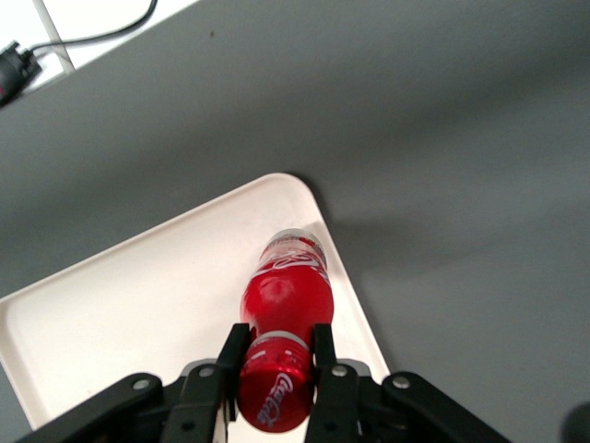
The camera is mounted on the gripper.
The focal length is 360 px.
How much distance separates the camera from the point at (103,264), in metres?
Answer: 0.354m.
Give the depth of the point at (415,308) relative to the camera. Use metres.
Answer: 0.325m.
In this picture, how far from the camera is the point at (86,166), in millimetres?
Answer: 347mm.
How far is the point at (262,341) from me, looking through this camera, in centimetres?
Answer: 13.1cm.
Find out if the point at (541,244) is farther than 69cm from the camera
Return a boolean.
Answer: False
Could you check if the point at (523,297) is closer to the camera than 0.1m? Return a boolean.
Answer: False
